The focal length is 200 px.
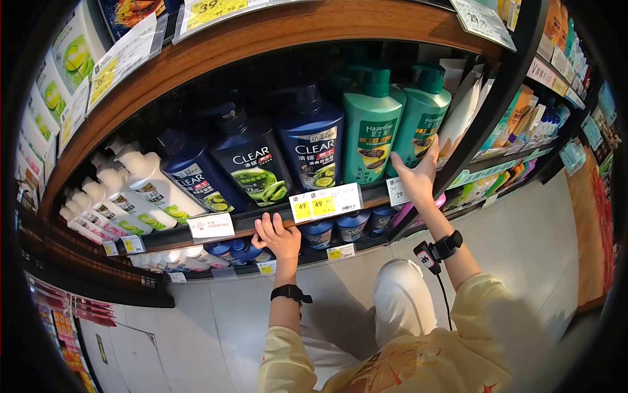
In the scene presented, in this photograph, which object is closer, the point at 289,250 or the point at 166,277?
the point at 289,250

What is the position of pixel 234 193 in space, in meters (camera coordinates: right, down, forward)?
(-0.148, 0.001, 0.326)

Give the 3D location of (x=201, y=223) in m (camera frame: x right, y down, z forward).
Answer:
(-0.232, 0.060, 0.339)

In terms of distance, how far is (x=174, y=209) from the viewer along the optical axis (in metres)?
0.29

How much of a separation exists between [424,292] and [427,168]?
301 mm

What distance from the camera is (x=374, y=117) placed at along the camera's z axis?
229 millimetres

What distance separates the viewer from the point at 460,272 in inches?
10.17

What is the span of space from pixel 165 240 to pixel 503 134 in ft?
2.83

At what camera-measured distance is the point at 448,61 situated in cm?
22.3

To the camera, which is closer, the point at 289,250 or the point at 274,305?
the point at 274,305

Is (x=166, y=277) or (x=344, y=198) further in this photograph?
(x=166, y=277)

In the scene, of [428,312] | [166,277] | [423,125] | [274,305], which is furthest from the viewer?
[166,277]

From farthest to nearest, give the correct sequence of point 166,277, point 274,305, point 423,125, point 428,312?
1. point 166,277
2. point 428,312
3. point 274,305
4. point 423,125

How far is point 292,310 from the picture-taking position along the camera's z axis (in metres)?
0.31

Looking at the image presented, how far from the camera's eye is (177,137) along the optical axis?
205mm

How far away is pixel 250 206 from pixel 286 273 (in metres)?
0.15

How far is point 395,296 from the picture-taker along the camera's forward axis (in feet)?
1.29

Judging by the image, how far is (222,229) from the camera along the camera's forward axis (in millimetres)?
346

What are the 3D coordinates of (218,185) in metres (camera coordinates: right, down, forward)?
(-0.160, -0.011, 0.286)

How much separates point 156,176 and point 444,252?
1.588 ft

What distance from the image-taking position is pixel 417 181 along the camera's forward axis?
1.033ft

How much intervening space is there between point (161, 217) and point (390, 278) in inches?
20.93

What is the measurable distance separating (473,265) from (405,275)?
0.18 meters
